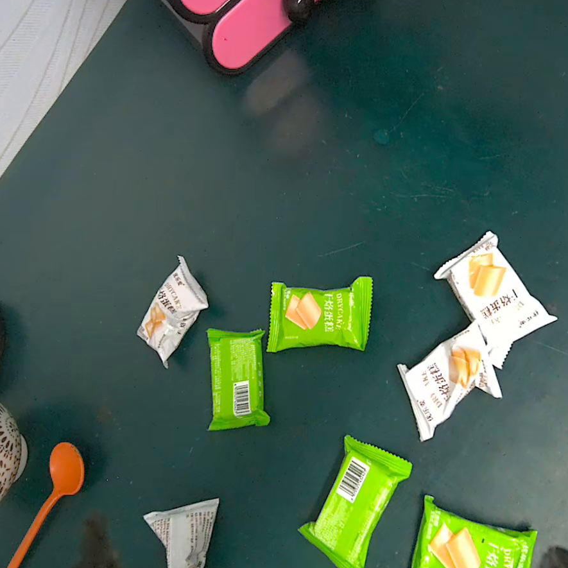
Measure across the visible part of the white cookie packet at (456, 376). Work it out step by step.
Physical size ~ 5.8 cm
Edge pixels: (411, 403), (485, 361)
Apparent size = sqrt((485 - 411)**2 + (403 - 361)**2) = 85 px
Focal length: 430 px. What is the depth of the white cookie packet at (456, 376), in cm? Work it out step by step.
Distance from the camera = focal length * physical size / apparent size = 430 * 5.8 / 85 = 29.3 cm
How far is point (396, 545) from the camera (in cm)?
30.7
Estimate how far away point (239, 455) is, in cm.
35.2
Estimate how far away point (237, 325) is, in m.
0.379
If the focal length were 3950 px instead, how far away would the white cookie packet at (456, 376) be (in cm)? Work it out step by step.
Distance from the camera = focal length * physical size / apparent size = 3950 * 5.8 / 85 = 269.5 cm
